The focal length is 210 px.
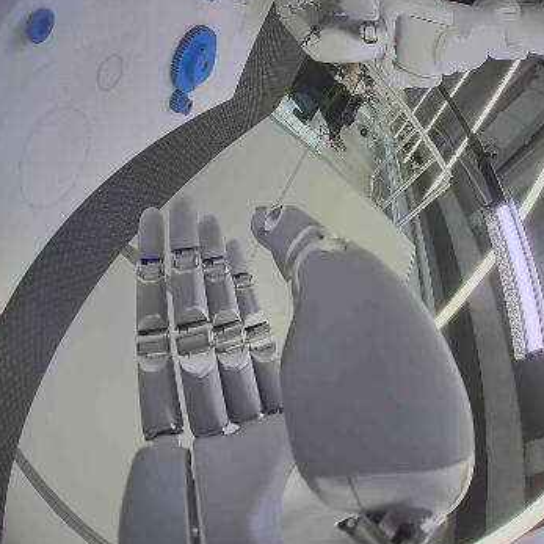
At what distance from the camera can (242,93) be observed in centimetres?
36.7

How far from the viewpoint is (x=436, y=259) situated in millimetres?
2255

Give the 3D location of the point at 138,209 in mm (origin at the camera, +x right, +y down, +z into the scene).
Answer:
(-198, -75, 280)

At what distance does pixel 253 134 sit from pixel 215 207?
0.418m

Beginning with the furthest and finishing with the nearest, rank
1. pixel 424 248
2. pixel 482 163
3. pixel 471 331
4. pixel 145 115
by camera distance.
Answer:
pixel 424 248, pixel 471 331, pixel 482 163, pixel 145 115

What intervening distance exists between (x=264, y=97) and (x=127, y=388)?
3.671ft

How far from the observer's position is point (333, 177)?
1284mm

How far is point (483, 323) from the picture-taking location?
143.5 centimetres

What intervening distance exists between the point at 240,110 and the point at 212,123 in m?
0.115

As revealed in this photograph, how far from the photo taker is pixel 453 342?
1.672m

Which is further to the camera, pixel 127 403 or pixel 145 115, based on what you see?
pixel 127 403

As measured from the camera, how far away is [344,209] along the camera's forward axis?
1.314 m

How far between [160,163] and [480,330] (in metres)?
2.614

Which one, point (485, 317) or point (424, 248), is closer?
point (485, 317)

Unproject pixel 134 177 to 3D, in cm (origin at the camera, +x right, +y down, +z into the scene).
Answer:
(-17.3, -9.4, 22.8)

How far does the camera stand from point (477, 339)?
1.444 m

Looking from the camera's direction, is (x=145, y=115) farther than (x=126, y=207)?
No

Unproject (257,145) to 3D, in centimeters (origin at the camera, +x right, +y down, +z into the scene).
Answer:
(-9.7, -61.2, 120.6)

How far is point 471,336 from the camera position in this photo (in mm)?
1519

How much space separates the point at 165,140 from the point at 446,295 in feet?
9.059

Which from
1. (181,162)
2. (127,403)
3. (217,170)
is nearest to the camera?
(181,162)

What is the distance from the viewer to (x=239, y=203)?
4.033 feet

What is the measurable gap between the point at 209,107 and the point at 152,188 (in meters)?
0.132
